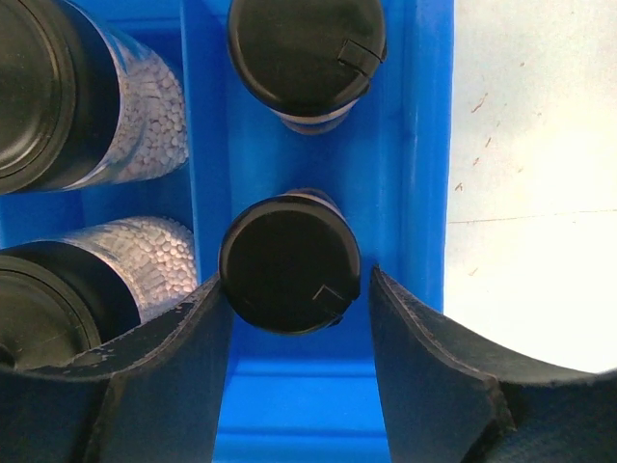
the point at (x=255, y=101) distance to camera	21 cm.
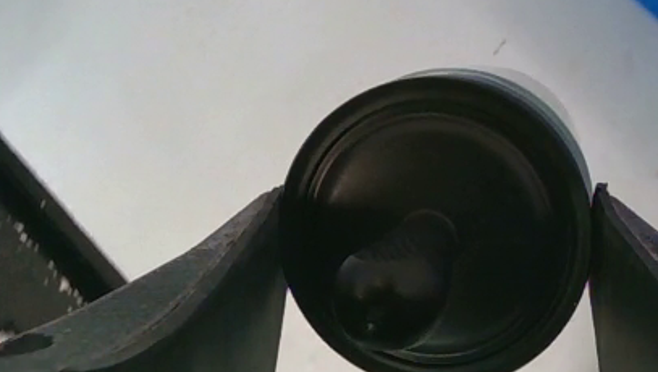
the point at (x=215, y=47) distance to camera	40 cm.
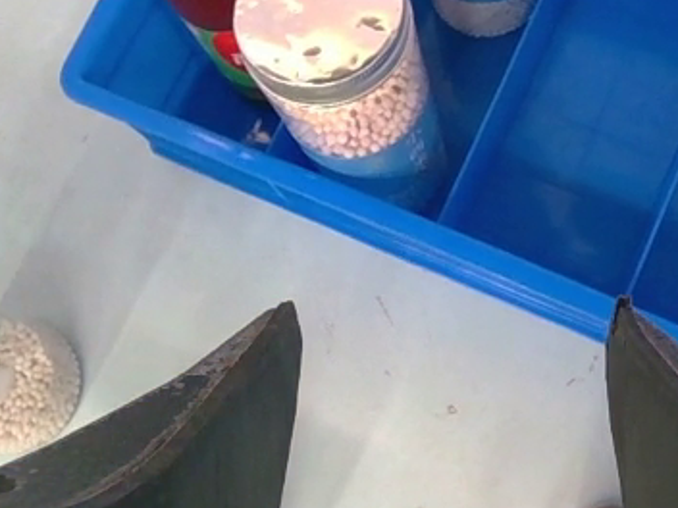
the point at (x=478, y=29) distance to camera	41 cm.
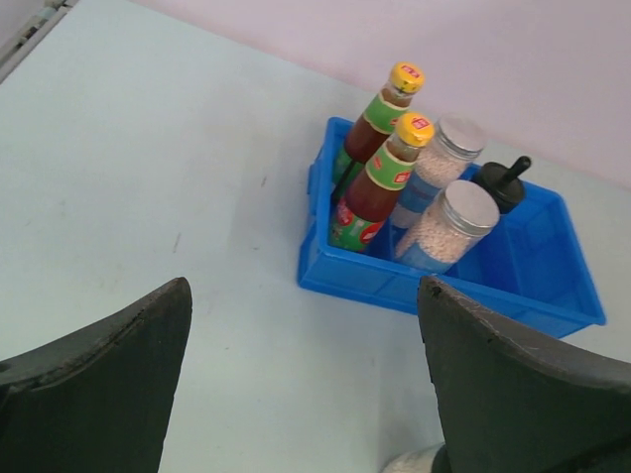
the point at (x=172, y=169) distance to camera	49 cm.
